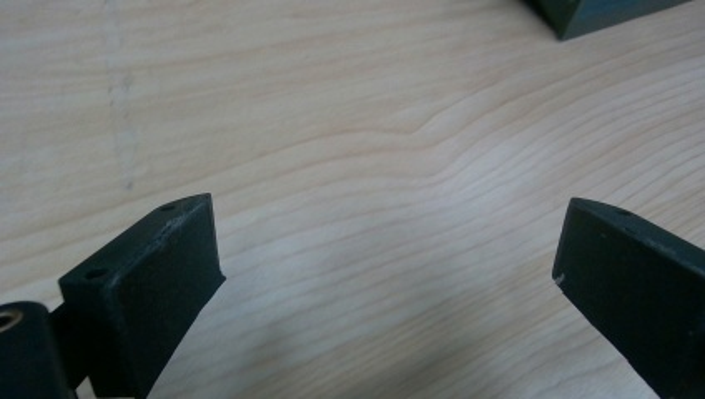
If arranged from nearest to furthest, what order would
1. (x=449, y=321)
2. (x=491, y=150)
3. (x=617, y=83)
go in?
1. (x=449, y=321)
2. (x=491, y=150)
3. (x=617, y=83)

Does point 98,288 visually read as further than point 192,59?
No

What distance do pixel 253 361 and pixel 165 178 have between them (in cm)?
8.4

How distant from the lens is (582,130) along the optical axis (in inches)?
6.59

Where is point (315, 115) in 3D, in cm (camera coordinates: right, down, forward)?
(-1.8, -4.0, 17.0)

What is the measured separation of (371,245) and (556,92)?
0.13 metres

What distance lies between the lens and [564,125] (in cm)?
16.9

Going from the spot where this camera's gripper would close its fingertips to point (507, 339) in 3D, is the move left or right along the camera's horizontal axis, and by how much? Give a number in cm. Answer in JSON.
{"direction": "right", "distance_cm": 4.2}

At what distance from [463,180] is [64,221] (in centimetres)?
15.9

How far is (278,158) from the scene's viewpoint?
156mm

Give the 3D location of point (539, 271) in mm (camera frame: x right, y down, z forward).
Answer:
(68, 26, 131)

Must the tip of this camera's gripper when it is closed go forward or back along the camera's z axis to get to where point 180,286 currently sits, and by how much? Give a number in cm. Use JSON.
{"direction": "back", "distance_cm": 4.0}

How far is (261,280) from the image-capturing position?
0.13 m

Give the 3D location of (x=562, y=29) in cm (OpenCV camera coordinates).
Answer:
(11.8, -9.6, 20.2)

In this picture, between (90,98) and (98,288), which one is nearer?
(98,288)

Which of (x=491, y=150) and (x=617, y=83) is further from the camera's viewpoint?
(x=617, y=83)

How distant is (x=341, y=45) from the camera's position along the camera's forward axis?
19.9cm

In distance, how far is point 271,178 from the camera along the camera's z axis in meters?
0.15

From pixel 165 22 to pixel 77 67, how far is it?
2.10 inches

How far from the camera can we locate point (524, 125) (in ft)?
0.55

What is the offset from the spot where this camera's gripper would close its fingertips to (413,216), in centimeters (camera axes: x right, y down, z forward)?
(1.4, -0.1, 2.9)

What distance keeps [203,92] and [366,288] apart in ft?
0.41

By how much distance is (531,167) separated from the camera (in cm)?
15.6

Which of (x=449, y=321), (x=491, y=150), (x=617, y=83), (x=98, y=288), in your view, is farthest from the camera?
(x=617, y=83)

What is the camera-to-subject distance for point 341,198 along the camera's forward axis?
0.480 feet

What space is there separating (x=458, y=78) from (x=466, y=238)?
9.1 cm

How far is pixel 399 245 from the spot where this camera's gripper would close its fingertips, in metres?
0.03
